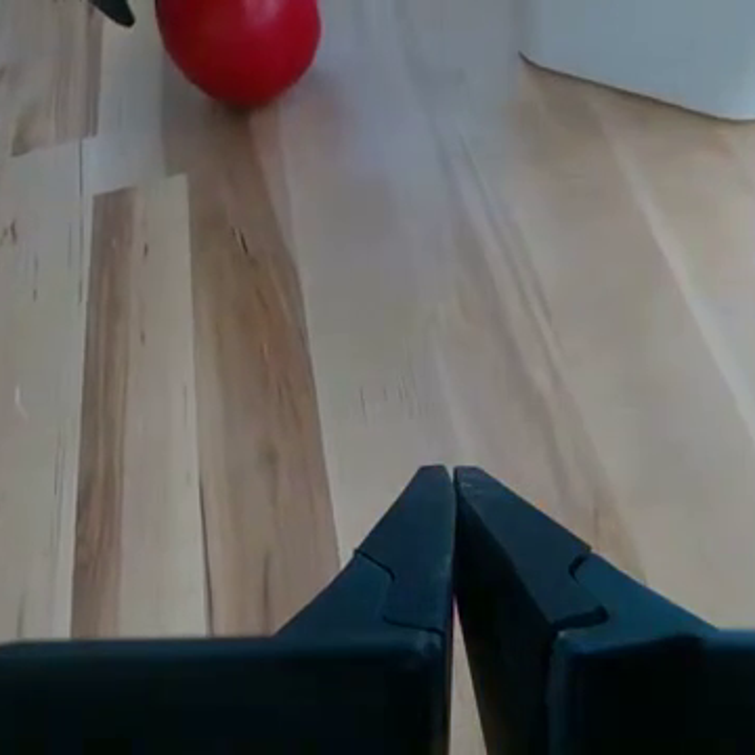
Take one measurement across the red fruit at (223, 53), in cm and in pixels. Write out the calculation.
Physical span ≈ 5.9 cm
Edge pixels: (170, 53), (313, 53)
Span in pixels = 313 - 170 = 143 px
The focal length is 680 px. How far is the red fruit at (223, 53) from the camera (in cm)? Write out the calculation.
Depth = focal length × physical span / span in pixels = 680 × 5.9 / 143 = 28.1 cm
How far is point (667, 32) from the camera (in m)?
0.26
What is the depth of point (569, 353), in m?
0.23
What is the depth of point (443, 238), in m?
0.27
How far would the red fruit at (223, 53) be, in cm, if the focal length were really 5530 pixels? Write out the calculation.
Depth = focal length × physical span / span in pixels = 5530 × 5.9 / 143 = 228.2 cm
